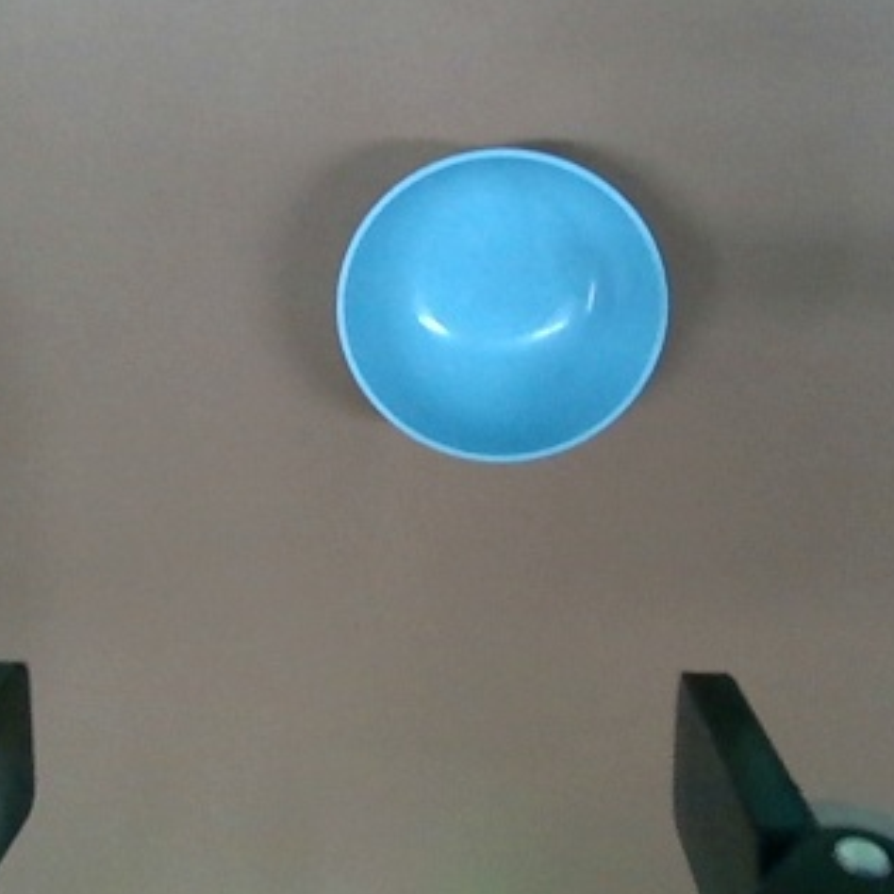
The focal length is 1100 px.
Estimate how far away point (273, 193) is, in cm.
49.1
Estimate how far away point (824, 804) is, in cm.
60.3
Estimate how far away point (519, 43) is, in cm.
46.6
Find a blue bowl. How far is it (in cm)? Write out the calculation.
Location: (502, 304)
Opposite edges: (338, 304), (666, 304)
Apparent size = 666 − 338 = 328 px
True size ≈ 13.6 cm
Depth = focal length × true size / apparent size = 1100 × 13.6 / 328 = 45.6 cm
